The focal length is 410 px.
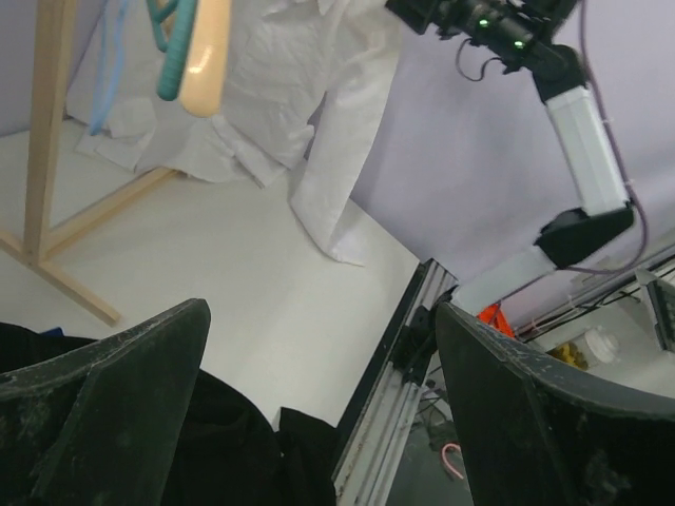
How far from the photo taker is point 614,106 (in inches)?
30.12

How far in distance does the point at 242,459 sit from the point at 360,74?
0.641 m

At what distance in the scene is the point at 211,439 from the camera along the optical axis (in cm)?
48.5

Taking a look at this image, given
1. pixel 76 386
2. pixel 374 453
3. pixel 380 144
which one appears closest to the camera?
pixel 76 386

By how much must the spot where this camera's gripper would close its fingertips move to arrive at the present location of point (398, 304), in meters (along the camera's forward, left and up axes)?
(0.779, -0.137, -0.090)

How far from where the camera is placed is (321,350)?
2.421 ft

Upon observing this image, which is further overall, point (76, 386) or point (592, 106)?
point (592, 106)

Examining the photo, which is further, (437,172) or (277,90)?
(437,172)

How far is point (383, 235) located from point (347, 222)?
110 mm

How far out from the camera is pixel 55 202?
0.628 meters

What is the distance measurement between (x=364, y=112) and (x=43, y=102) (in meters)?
0.512

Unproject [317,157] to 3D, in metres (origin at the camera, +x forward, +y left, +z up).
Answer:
(0.849, 0.038, 0.202)

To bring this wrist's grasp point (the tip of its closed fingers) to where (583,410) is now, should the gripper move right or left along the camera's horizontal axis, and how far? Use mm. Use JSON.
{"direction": "right", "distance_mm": 33}

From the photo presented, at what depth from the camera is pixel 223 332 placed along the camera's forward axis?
0.656 meters

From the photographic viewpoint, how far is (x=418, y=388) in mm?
807

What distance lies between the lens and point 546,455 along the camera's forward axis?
2.63 inches

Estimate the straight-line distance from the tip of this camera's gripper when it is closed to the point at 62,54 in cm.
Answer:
35.4

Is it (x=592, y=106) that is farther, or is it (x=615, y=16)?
(x=615, y=16)

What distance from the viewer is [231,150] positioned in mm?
880

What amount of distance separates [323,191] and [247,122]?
20.7 centimetres

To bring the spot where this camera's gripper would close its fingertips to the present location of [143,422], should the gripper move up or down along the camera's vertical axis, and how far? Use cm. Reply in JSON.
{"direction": "down", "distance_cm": 2.2}

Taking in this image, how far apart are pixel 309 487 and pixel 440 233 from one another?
0.694 m

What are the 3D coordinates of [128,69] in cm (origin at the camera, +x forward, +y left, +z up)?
(76.1, 38.8, 34.8)

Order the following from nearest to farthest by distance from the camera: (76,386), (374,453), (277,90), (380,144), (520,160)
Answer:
(76,386)
(374,453)
(277,90)
(520,160)
(380,144)

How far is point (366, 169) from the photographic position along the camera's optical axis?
3.449 feet

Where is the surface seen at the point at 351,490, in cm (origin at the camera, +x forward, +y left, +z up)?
(61.8, -2.3, -35.5)

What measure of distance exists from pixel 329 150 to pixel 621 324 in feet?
2.547
